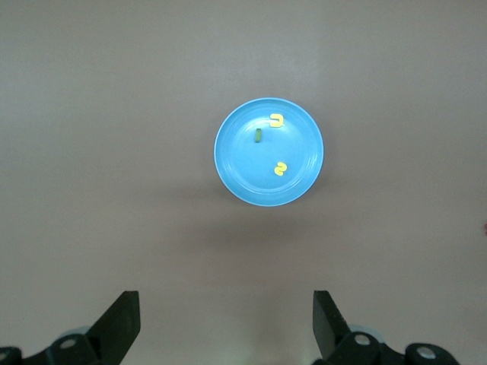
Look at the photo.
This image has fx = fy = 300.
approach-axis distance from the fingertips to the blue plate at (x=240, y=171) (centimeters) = 40.5
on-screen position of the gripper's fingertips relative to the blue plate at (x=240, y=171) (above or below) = below
